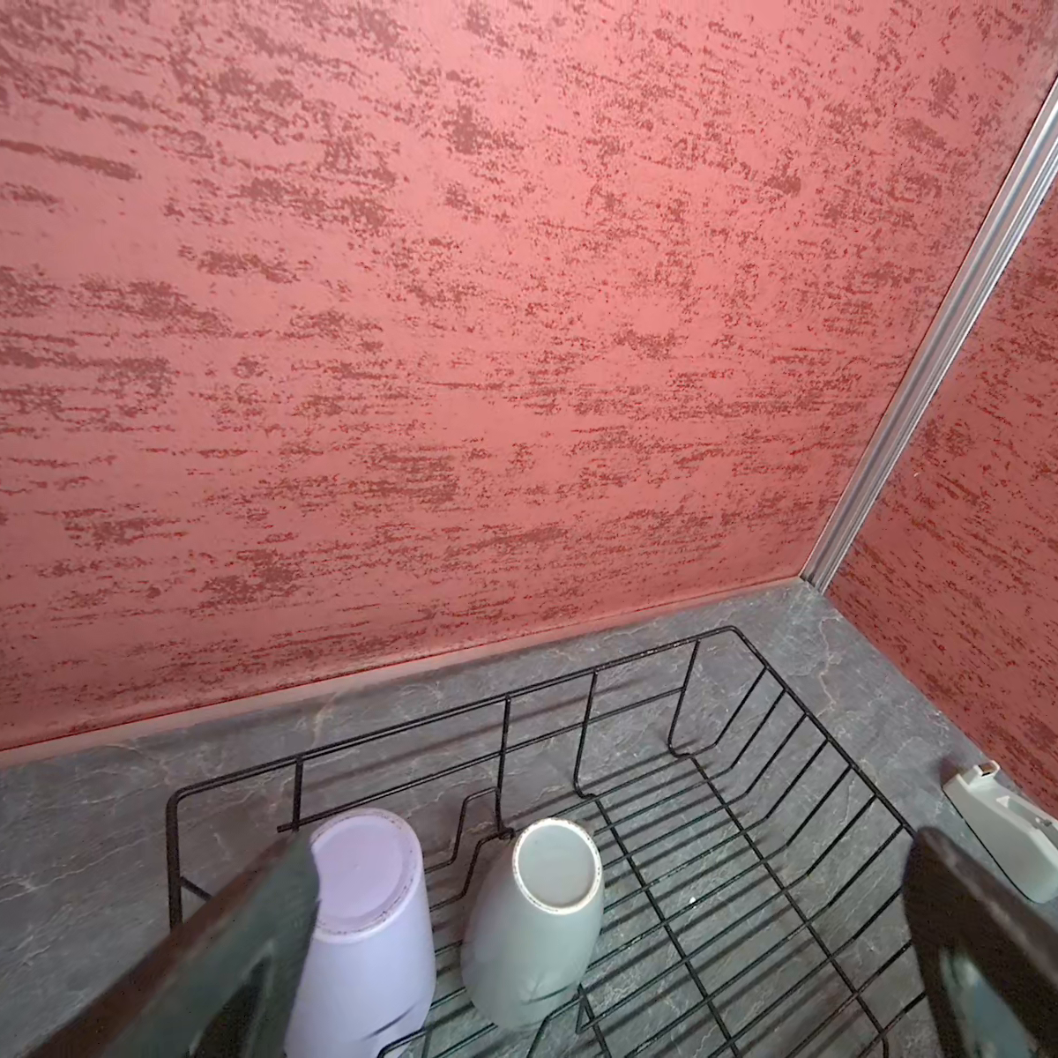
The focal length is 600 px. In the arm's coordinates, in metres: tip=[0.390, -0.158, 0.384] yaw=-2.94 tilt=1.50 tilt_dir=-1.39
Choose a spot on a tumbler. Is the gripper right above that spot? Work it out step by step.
Tumbler: at (361, 914)
Going straight down, the gripper lands: below the image
Gap right in the image ≈ -0.061 m
Gap up in the image ≈ 0.090 m
Image right, in the arm's axes = (cos(yaw), sin(yaw)) = (cos(-2.94), sin(-2.94)) = (-0.980, -0.200)
Image up, in the arm's axes = (-sin(yaw), cos(yaw)) = (0.200, -0.980)
Move = gap right × image right + gap up × image up = -0.061 × (-0.980, -0.200) + 0.090 × (0.200, -0.980) = (0.078, -0.076) m
Goal = tip + move = (0.390, -0.158) + (0.078, -0.076) = (0.468, -0.234) m
Length of the move = √(0.078² + (-0.076)²) = 0.109 m
Lined up (within 0.02 m)? 0.109 ≥ 0.02, so no
